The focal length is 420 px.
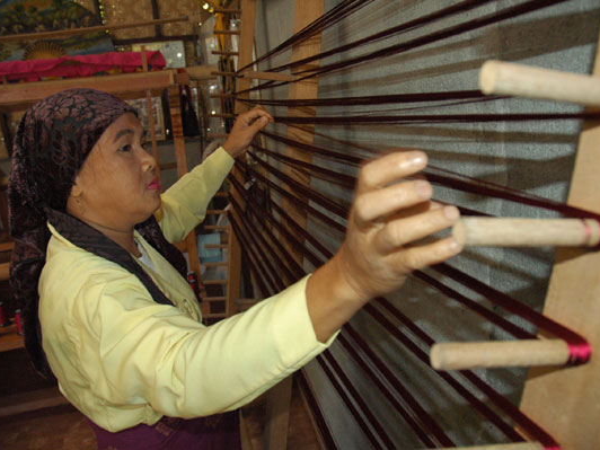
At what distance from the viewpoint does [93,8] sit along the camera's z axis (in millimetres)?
7668

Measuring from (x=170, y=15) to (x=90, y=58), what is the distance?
18.1ft

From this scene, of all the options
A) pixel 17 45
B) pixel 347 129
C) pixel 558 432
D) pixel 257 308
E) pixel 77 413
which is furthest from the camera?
pixel 17 45

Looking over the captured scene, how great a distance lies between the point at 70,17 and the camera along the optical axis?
7.75 m

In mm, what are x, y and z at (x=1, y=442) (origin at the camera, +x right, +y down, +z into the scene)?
(-1818, 1328, 2615)

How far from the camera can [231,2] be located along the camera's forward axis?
2656 mm

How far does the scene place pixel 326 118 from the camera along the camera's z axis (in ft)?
2.82

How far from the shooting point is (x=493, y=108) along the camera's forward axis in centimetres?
62

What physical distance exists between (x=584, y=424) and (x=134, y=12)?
9.06m

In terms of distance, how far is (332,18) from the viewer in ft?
2.83

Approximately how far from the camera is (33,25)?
7.77 metres

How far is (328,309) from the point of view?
501 mm

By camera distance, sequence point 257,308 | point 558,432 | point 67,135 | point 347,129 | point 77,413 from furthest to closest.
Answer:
point 77,413 → point 347,129 → point 67,135 → point 257,308 → point 558,432

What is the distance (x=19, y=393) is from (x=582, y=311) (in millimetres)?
3556

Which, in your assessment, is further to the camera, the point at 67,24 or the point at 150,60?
the point at 67,24

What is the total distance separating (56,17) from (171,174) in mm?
3546

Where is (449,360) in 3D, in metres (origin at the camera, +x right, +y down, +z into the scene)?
(0.12, 0.10, 0.32)

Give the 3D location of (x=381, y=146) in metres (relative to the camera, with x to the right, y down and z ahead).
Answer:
(0.20, -0.19, 1.01)

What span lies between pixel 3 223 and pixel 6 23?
5005mm

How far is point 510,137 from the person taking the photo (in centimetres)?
60

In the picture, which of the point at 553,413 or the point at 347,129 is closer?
the point at 553,413

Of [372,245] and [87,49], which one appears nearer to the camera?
[372,245]

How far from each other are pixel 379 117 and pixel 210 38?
6441mm
